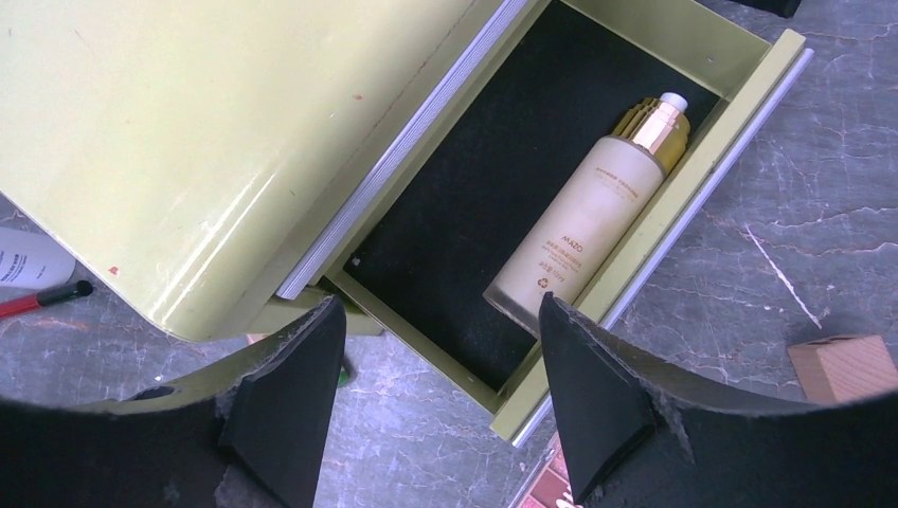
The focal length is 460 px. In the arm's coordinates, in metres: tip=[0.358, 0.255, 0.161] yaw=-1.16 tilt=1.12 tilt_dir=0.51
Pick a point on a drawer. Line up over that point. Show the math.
Drawer: at (578, 55)
Spot straight below the gripper: (488, 330)
Gap right in the picture: about 0.063 m
Gap up in the picture: about 0.174 m
Picture right, in the arm's axes = (cos(yaw), sin(yaw)) = (cos(-1.16), sin(-1.16)) = (0.399, -0.917)
Picture up, in the arm's axes = (-sin(yaw), cos(yaw)) = (0.917, 0.399)
Move = gap right * picture right + gap up * picture up = 0.063 * (0.399, -0.917) + 0.174 * (0.917, 0.399) = (0.185, 0.012) m
Goal = tip + move = (0.358, 0.255) + (0.185, 0.012) = (0.543, 0.267) m
Length of the move = sqrt(0.185^2 + 0.012^2) = 0.185 m
Lined up already (within 0.02 m)? 0.185 >= 0.02, so no
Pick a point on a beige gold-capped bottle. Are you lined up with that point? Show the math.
Beige gold-capped bottle: at (599, 201)
Spot straight below the gripper: (488, 330)
Gap right in the picture: about 0.065 m
Gap up in the picture: about 0.063 m
Picture right, in the arm's axes = (cos(yaw), sin(yaw)) = (cos(-1.16), sin(-1.16)) = (0.399, -0.917)
Picture up, in the arm's axes = (-sin(yaw), cos(yaw)) = (0.917, 0.399)
Move = gap right * picture right + gap up * picture up = 0.065 * (0.399, -0.917) + 0.063 * (0.917, 0.399) = (0.084, -0.034) m
Goal = tip + move = (0.358, 0.255) + (0.084, -0.034) = (0.442, 0.221) m
Length of the move = sqrt(0.084^2 + (-0.034)^2) = 0.091 m
Lined up (within 0.02 m)? 0.091 >= 0.02, so no
